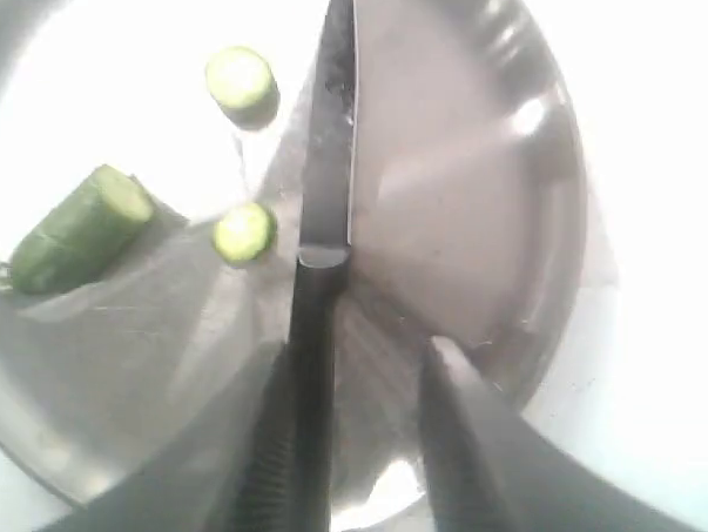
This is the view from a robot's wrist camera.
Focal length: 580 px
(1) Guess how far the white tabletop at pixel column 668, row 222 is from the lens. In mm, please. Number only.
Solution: 228
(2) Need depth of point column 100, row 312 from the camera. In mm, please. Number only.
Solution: 231
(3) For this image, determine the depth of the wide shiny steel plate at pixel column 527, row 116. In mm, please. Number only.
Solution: 228
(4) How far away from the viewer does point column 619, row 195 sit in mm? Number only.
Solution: 229
